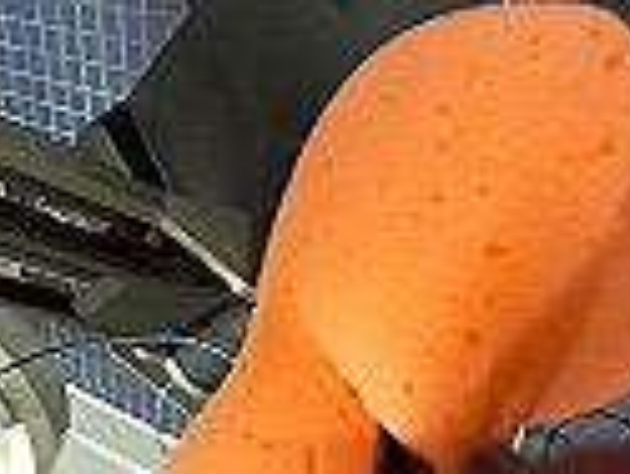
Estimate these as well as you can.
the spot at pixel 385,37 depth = 33.9 centimetres.
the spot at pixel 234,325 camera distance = 38.4 centimetres.
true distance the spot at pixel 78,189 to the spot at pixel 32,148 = 3.6 centimetres.
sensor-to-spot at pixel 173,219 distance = 33.8 centimetres.
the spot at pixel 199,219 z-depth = 34.8 centimetres.
